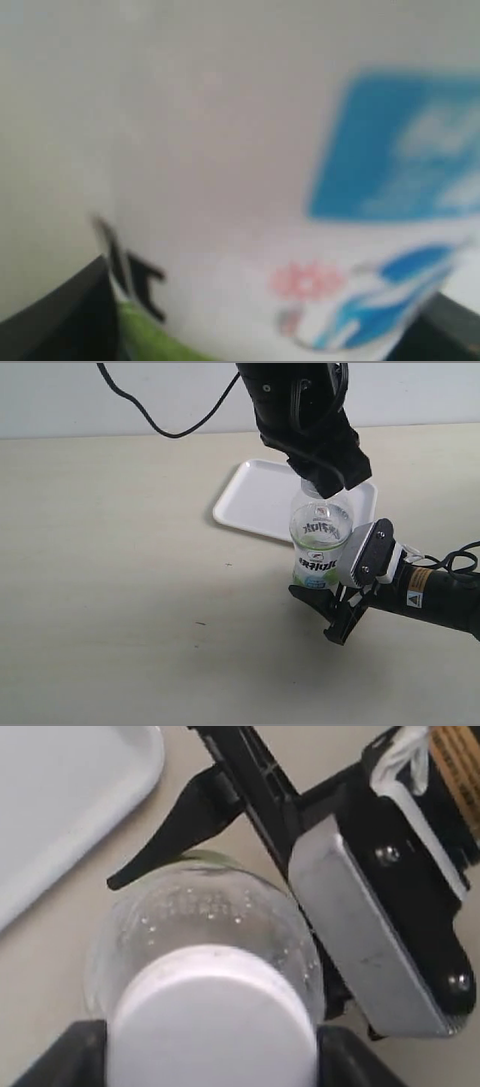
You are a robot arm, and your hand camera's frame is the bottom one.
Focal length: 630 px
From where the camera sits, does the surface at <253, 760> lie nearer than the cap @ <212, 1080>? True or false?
false
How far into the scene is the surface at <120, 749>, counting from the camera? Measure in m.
0.338 m
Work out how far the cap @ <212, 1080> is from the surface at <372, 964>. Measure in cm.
9.8 cm
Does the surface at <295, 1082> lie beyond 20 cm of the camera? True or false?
false
